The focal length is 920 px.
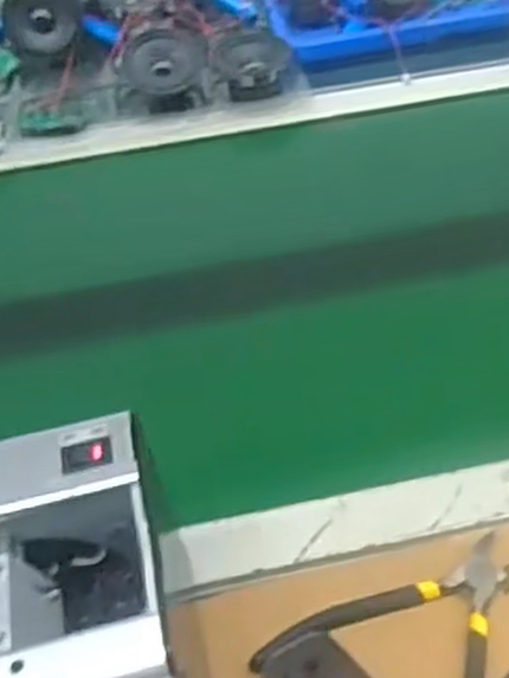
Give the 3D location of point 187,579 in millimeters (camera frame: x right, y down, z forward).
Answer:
(-35, 131, 503)

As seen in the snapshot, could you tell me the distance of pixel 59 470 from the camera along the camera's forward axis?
0.392 meters

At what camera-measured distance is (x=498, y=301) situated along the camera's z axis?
1217 millimetres

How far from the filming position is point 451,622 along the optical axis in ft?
1.522

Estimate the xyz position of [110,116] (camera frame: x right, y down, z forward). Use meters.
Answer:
(-0.127, -0.201, 0.863)

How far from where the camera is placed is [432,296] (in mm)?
1249

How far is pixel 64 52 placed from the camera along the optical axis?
95.2 centimetres

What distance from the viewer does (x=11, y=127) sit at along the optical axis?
0.851 meters

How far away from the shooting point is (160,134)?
860 mm

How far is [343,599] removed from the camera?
19.15 inches

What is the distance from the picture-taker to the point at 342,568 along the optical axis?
0.501 metres

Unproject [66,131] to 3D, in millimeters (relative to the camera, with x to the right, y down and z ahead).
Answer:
(-164, -184, 853)
